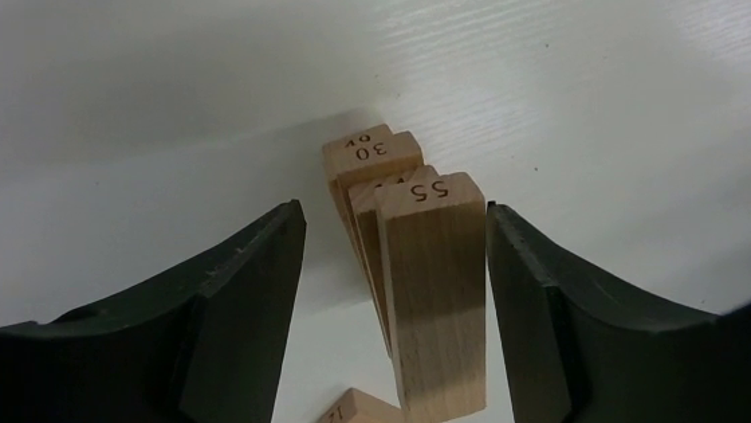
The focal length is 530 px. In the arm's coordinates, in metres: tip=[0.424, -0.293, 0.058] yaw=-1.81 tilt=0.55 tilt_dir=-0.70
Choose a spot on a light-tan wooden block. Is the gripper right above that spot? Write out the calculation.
Light-tan wooden block: pixel (432, 218)
Where the gripper would land: (391, 213)
Error right in the picture ≈ 0.003 m
Error up in the picture ≈ 0.014 m
Picture right, in the arm's axes = (cos(yaw), sin(yaw)) = (cos(-1.81), sin(-1.81)) = (-0.237, -0.972)
Picture up, in the arm's axes = (-sin(yaw), cos(yaw)) = (0.972, -0.237)
Move = error right × picture right + error up × picture up = 0.003 × (-0.237, -0.972) + 0.014 × (0.972, -0.237) = (0.013, -0.006) m
Goal = tip + move = (0.424, -0.293) + (0.013, -0.006) = (0.437, -0.299) m
Distance to move = √(0.013² + (-0.006)²) = 0.014 m
Lined up (within 0.02 m)? 0.014 < 0.02, so yes
